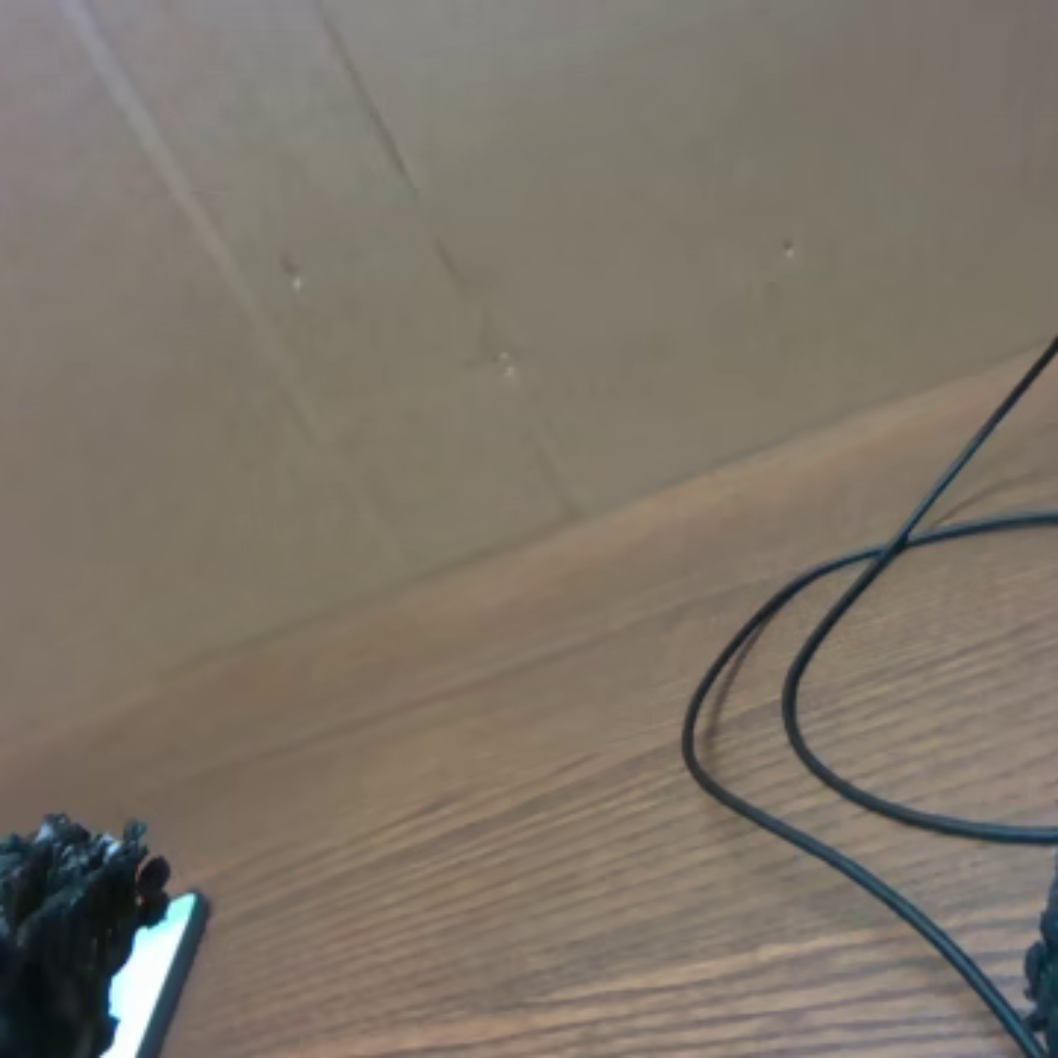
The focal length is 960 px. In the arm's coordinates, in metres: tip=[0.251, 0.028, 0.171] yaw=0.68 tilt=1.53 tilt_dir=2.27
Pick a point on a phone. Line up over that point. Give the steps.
Phone: pixel (151, 980)
Where the gripper would land: below the image
Error right in the image ≈ -0.301 m
Error up in the image ≈ 0.208 m
Image right, in the arm's axes = (cos(yaw), sin(yaw)) = (cos(0.68), sin(0.68)) = (0.778, 0.629)
Image up, in the arm's axes = (-sin(yaw), cos(yaw)) = (-0.629, 0.778)
Move = error right · image right + error up · image up = -0.301 · (0.778, 0.629) + 0.208 · (-0.629, 0.778) = (-0.365, -0.028) m
Target = tip + move = (0.251, 0.028) + (-0.365, -0.028) = (-0.114, 0.000) m
Length of the move = √((-0.365)² + (-0.028)²) = 0.366 m
Lined up to begin with (within 0.02 m)? 0.366 ≥ 0.02, so no
